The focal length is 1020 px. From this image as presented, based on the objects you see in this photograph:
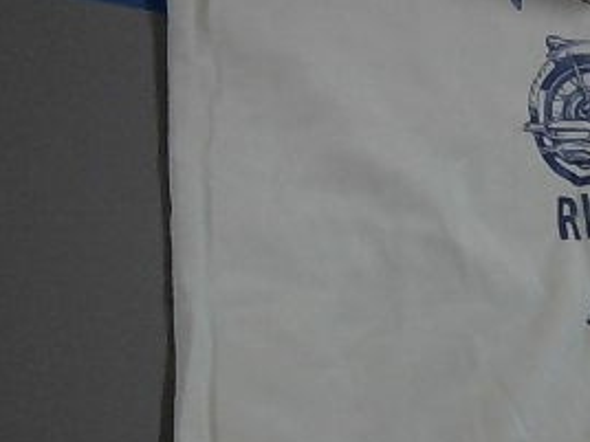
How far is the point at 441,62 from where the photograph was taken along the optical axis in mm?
348

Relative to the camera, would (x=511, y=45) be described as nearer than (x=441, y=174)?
No

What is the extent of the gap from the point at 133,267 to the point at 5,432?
0.055m

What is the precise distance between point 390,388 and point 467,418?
1.14 inches

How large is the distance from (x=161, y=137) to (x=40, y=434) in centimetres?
9.0

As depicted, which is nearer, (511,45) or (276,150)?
(276,150)

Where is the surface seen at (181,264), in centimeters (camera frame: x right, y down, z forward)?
(-3.2, 1.3, 30.3)

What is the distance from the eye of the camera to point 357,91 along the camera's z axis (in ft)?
1.093

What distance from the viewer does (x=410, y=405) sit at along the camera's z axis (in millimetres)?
318

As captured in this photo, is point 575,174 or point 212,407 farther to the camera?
point 575,174

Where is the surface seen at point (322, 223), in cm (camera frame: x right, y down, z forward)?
(0.9, 0.1, 32.0)

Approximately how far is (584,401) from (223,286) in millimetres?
132

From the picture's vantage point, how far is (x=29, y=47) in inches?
11.89

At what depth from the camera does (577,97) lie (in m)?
0.366

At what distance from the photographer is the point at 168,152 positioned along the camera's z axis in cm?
31.0

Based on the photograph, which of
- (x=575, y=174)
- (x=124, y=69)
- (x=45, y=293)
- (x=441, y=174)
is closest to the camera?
(x=45, y=293)

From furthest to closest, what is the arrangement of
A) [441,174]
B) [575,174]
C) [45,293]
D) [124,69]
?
[575,174] > [441,174] > [124,69] > [45,293]

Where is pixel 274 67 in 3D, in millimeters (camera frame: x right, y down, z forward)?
(-6, -47, 325)

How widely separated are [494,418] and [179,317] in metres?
0.107

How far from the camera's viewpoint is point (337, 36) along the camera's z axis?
33.5 cm

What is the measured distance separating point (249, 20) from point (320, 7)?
0.025 meters

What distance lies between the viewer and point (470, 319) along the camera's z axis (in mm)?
331

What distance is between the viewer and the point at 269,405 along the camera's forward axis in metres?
0.303
